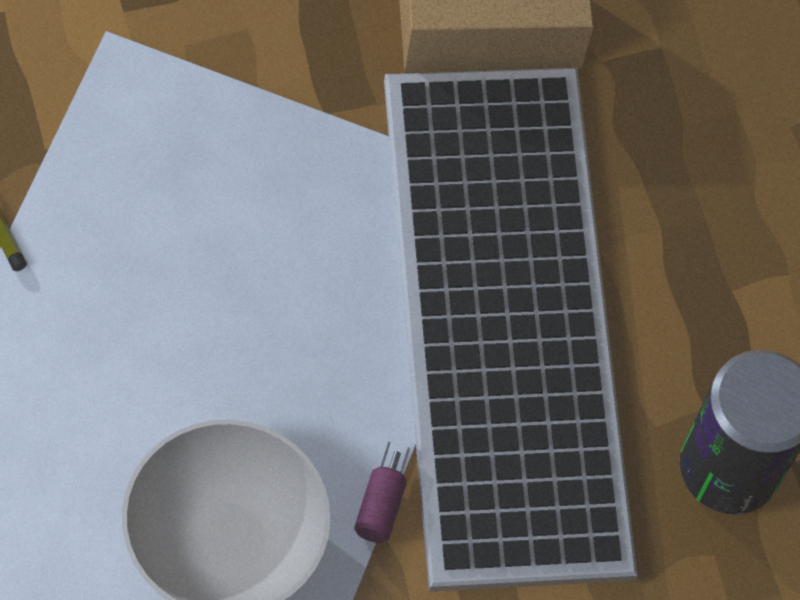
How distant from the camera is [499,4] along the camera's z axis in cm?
186.4

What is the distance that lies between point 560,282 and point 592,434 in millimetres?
108

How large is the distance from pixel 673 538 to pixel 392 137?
0.324 m

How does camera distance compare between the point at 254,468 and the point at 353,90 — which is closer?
the point at 254,468

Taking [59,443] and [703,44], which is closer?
[59,443]

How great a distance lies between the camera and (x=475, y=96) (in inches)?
74.16

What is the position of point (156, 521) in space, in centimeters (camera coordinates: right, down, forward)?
(-15.0, 13.7, 174.9)

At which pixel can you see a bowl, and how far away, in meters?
(225, 514), 1.765 meters

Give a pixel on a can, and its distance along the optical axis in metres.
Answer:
[744, 433], 1.688 metres

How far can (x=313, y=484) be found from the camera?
68.40 inches

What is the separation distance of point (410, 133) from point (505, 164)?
66 mm

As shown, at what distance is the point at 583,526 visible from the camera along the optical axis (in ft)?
5.802

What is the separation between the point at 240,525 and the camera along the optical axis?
1763 millimetres

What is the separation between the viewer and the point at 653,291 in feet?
6.088

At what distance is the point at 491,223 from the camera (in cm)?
184.7

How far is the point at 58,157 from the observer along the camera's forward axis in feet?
6.098

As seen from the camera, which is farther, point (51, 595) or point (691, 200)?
point (691, 200)

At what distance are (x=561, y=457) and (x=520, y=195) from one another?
18.4 cm

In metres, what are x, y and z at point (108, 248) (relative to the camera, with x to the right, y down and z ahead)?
(-0.189, -0.033, 1.835)
